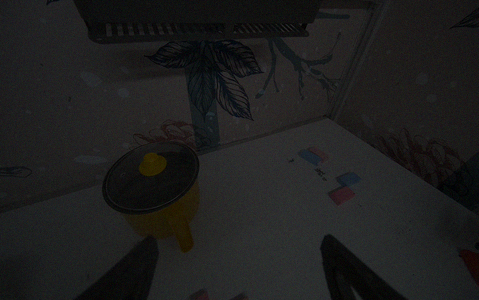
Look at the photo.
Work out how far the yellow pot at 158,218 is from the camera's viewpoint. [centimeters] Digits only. 29.2
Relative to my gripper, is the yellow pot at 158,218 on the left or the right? left
